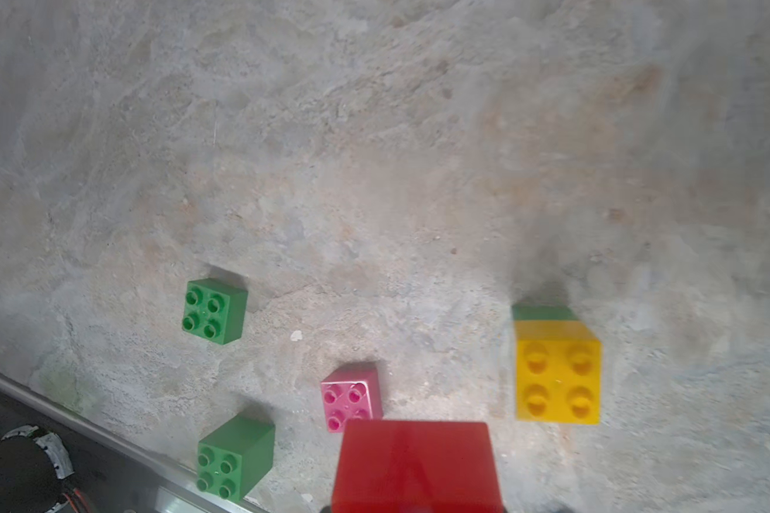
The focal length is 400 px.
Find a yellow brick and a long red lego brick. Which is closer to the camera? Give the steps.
Yellow brick: at (556, 379), depth ≈ 15.7 cm
Long red lego brick: at (413, 489), depth ≈ 7.7 cm
Comparison: 7.7 < 15.7
Answer: long red lego brick
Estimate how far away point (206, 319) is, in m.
0.262
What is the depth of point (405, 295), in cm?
24.8
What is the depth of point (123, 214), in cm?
28.9
